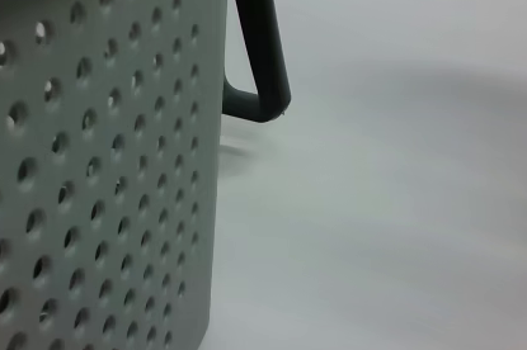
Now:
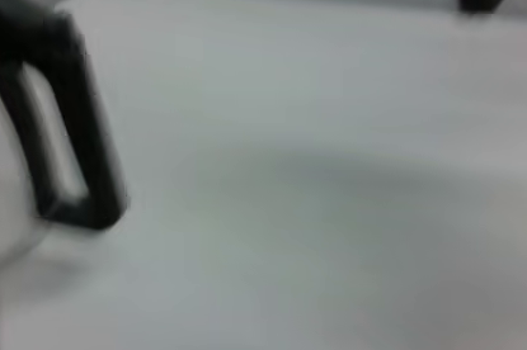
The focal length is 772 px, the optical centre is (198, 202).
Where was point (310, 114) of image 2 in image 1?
[451, 37]
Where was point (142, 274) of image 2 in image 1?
[298, 166]
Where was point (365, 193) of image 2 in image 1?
[510, 107]
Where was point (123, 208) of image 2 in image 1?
[285, 104]
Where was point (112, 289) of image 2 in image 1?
[272, 177]
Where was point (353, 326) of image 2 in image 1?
[505, 217]
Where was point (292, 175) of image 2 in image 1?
[436, 89]
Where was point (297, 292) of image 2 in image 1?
[448, 187]
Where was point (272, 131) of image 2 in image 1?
[413, 50]
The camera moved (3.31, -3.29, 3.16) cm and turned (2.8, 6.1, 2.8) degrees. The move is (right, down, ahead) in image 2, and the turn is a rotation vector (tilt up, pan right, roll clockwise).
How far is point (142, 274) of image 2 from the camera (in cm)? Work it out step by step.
Match in image 1: (298, 166)
Lens distortion: small
Corrected for the turn = (298, 166) rotated by (-2.8, -6.1, -2.8) degrees = (214, 201)
Shift in y = 201 - 274 = -73 px
Pixels from centre = 201 - 202 = -1 px
Depth = (focal length × move down - pixels from centre × move ahead) / shift = (772 × (-3.29) - (-1) × 3.16) / (-73) = (-2539.88 - (-3.16)) / (-73) = -2536.72 / (-73) = 34.7 cm
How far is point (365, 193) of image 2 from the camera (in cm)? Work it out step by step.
Match in image 1: (510, 107)
Lens distortion: small
Corrected for the turn = (510, 107) rotated by (-2.8, -6.1, -2.8) degrees = (413, 135)
Shift in y = 135 - 193 = -58 px
Pixels from centre = 135 - 202 = -67 px
Depth = (focal length × move down - pixels from centre × move ahead) / shift = (772 × (-3.29) - (-67) × 3.16) / (-58) = (-2539.88 - (-211.72)) / (-58) = -2328.16 / (-58) = 40.1 cm
